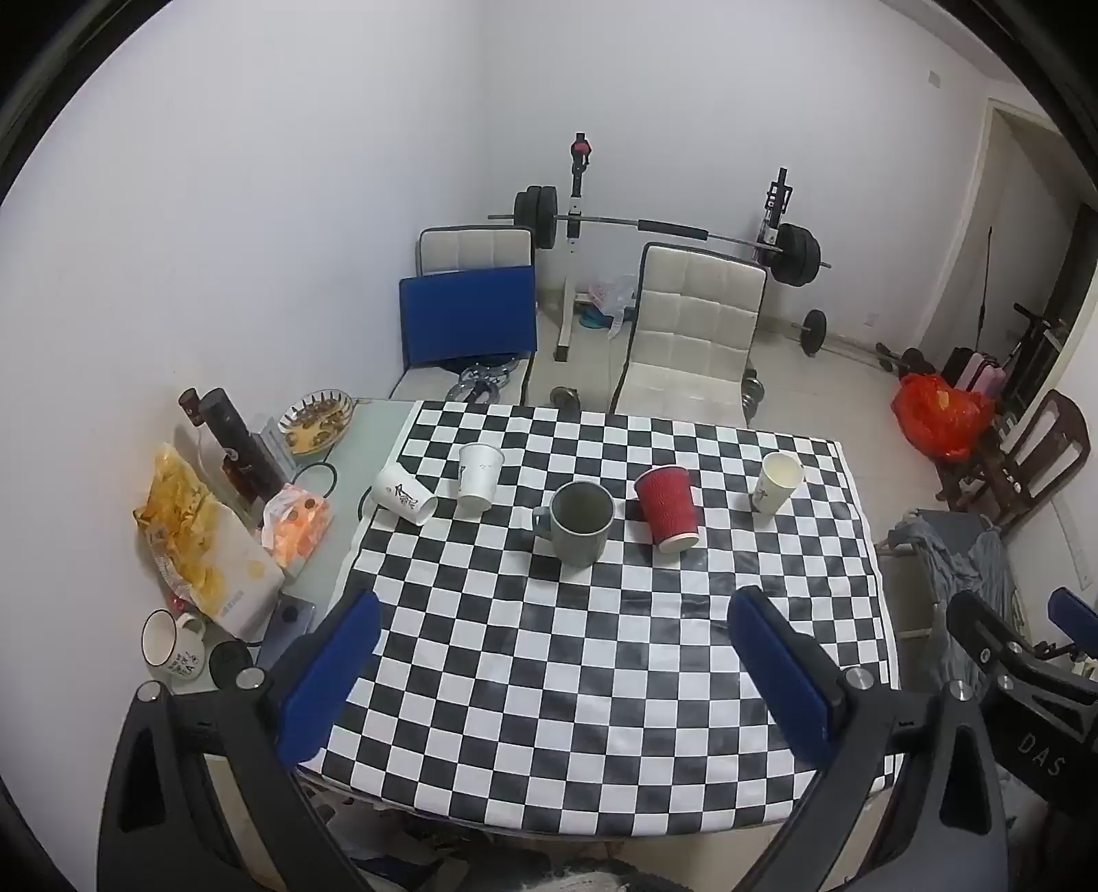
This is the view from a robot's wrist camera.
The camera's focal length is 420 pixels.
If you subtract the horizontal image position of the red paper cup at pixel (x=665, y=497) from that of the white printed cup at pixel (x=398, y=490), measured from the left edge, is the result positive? no
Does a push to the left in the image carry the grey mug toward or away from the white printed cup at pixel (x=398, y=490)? toward
